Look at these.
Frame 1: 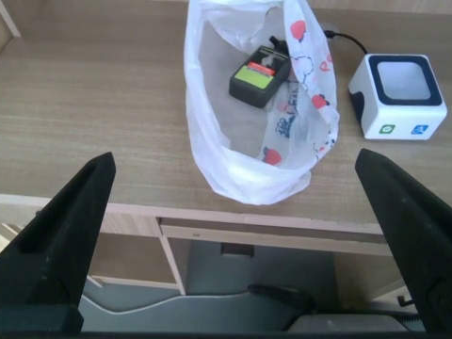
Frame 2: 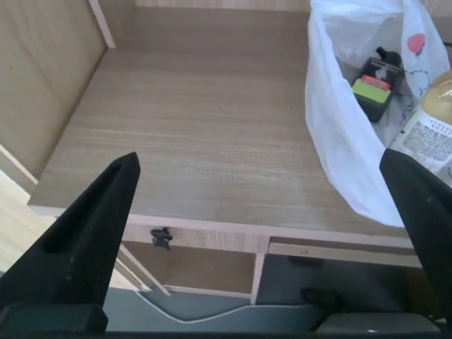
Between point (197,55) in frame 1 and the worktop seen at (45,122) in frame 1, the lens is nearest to point (197,55) in frame 1.
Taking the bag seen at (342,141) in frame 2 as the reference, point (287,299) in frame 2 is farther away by 0.67 m.
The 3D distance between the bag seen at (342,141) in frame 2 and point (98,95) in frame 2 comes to 0.39 m.
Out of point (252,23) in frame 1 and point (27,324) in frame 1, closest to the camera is point (27,324) in frame 1.
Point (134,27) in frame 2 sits 0.62 m from the camera.
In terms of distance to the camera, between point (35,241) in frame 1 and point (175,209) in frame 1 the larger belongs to point (175,209) in frame 1.
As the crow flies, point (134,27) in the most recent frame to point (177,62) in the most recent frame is 0.14 m.
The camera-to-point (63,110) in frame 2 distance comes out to 0.49 m.
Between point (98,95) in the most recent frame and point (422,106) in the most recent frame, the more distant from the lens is point (98,95) in the most recent frame.
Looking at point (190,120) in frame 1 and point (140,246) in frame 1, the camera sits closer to point (190,120) in frame 1.
